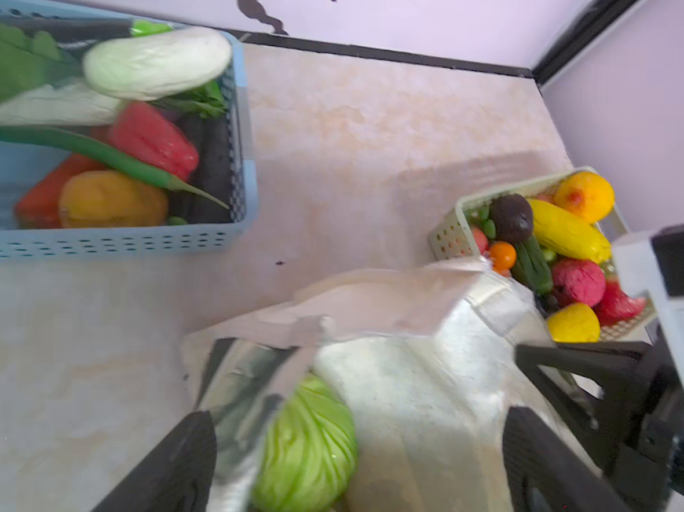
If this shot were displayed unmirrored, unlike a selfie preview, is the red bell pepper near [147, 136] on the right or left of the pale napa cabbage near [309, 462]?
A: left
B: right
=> A
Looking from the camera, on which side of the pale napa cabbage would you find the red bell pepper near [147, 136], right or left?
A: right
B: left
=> B
